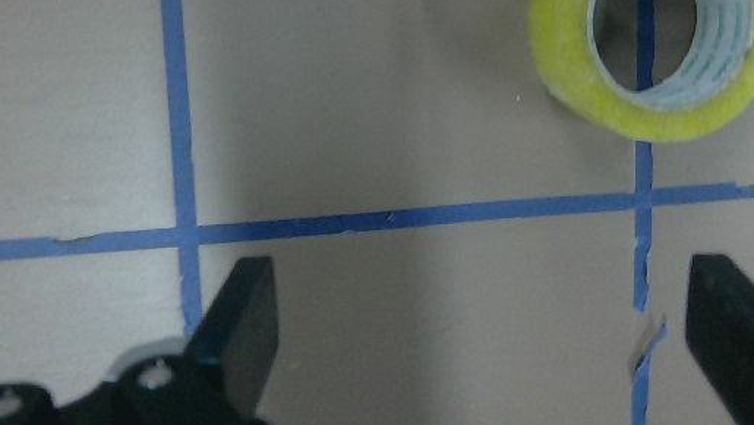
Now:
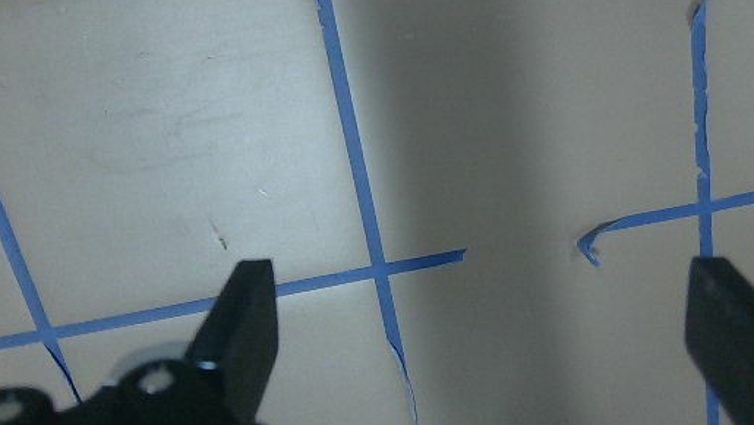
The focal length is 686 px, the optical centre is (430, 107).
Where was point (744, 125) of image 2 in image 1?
out of view
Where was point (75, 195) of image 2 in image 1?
out of view
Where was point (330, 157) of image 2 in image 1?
out of view
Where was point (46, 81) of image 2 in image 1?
out of view
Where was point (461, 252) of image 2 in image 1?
out of view
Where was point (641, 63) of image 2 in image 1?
[574, 415]
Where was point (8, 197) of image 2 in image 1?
out of view
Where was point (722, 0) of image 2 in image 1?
[671, 350]
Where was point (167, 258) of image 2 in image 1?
out of view
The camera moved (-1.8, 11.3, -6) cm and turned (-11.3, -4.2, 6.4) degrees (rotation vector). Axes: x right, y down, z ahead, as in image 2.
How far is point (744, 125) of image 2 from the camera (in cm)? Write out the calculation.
Match in image 1: out of view, so can't triangulate
Depth ≈ 48.3 cm
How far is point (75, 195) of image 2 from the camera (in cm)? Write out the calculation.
Match in image 1: out of view, so can't triangulate
Depth ≈ 45.7 cm
